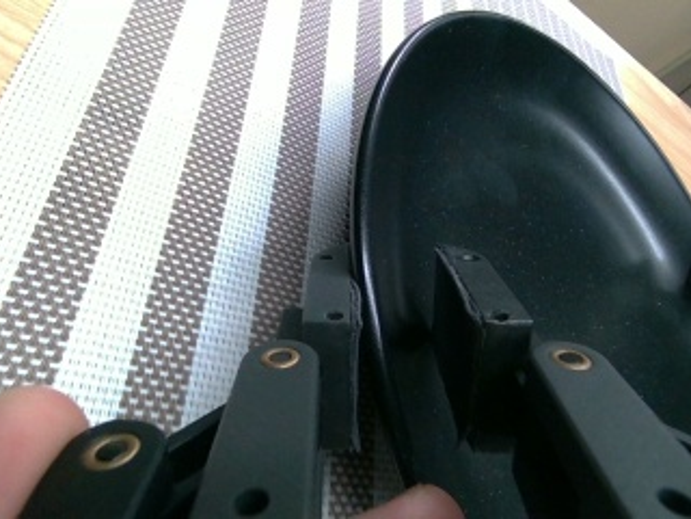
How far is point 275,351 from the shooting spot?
7.3cm

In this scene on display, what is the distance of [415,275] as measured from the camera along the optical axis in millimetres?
123

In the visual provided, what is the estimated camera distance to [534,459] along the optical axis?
0.069m

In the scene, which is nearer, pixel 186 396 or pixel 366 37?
pixel 186 396

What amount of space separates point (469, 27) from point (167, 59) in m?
0.104

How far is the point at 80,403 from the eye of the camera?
0.084m

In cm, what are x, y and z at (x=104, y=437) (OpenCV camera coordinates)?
(-3.0, 2.2, 5.9)

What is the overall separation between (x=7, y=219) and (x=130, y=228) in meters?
0.021

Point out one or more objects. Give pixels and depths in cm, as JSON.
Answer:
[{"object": "plate", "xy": [545, 184], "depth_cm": 19.2}]

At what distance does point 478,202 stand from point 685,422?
0.368ft

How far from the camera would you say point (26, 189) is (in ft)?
0.303

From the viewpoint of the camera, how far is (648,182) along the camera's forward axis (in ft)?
0.693

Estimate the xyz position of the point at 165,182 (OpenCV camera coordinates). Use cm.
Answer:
(-4.1, -1.8, 10.9)

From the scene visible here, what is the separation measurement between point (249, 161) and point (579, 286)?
0.434ft

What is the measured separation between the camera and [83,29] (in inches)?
4.42

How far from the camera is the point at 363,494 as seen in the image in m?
0.092

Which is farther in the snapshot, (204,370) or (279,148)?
(279,148)

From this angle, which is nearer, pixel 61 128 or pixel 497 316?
pixel 497 316
